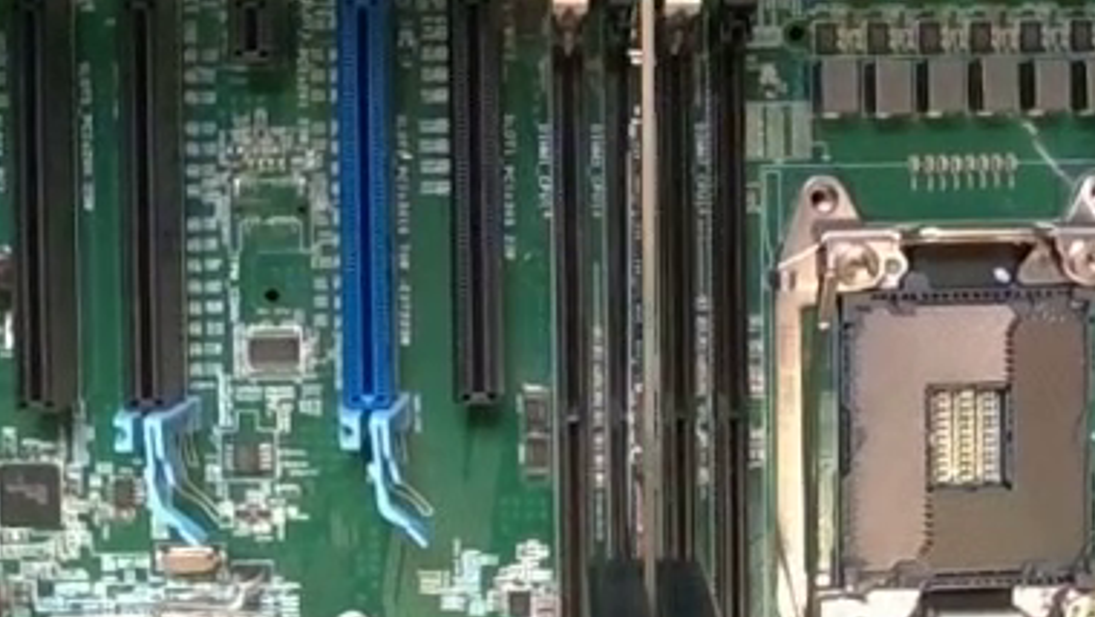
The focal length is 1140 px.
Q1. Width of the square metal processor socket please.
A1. 4.7 cm

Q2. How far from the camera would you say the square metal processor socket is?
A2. 22.3 cm

